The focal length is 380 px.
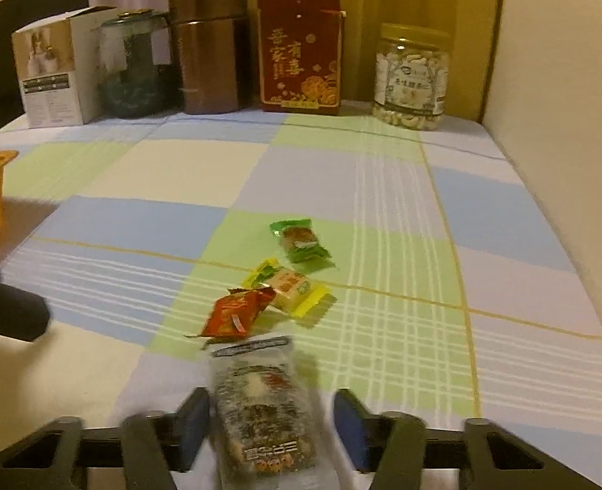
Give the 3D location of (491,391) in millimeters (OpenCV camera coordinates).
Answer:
(102, 73, 177)

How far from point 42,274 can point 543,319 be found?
0.35 metres

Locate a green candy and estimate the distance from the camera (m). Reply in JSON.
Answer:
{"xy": [299, 240], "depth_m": 0.255}

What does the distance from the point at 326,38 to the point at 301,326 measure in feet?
1.31

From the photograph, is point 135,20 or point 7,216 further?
point 135,20

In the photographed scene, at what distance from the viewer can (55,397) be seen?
0.528 feet

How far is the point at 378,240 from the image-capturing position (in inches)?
11.12

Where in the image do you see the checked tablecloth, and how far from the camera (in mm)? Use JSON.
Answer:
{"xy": [190, 172], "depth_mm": 370}

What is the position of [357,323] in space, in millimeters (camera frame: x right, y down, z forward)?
(32, 43, 215)

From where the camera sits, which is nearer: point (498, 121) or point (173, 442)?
point (173, 442)

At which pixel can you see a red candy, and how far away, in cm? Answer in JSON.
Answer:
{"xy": [234, 311], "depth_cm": 19.5}

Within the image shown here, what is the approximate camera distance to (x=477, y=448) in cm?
7.0

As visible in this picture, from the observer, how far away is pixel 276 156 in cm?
40.2

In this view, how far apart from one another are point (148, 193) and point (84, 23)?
1.231 feet

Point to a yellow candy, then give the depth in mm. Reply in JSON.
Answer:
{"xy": [292, 284], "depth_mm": 221}

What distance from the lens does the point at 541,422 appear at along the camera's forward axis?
0.524ft

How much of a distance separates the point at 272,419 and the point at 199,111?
1.583 ft

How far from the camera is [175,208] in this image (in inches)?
12.30

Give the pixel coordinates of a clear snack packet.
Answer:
(266, 423)

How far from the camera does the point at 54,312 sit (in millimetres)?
210

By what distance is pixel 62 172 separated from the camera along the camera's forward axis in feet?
1.28

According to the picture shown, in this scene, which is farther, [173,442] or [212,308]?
[212,308]
